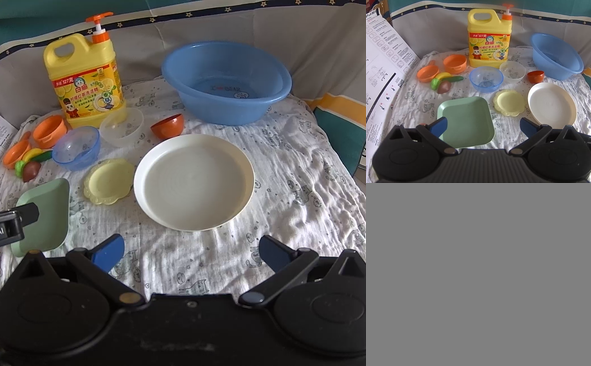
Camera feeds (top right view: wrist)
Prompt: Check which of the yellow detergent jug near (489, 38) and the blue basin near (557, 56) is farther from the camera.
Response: It would be the blue basin.

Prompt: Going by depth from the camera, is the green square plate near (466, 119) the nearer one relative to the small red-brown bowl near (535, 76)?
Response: Yes

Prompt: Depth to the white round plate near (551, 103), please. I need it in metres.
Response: The white round plate near (551, 103) sits about 0.321 m away.

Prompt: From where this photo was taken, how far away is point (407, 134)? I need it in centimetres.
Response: I'd say 7.2 cm.

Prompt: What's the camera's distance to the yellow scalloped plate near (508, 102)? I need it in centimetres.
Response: That's 33.1 cm.

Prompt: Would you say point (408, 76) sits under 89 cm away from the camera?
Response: Yes

